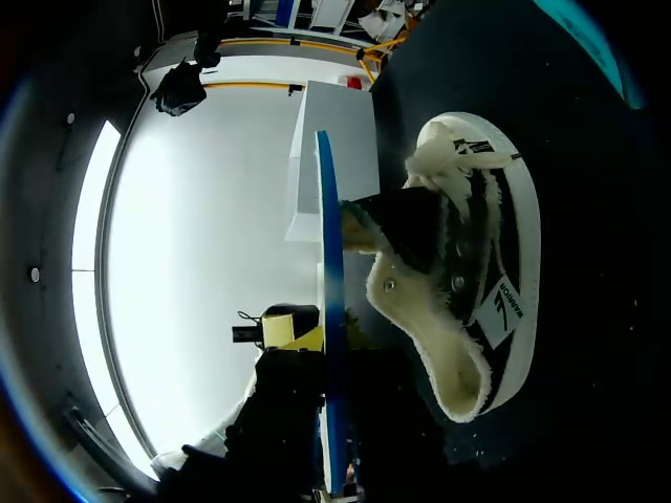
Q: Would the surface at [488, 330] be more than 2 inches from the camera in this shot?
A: yes
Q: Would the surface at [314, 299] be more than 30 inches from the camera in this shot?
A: yes
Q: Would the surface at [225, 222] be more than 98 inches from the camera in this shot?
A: no
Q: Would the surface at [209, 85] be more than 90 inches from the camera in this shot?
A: no
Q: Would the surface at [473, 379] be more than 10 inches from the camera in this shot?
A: no
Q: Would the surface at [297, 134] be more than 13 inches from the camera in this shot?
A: yes
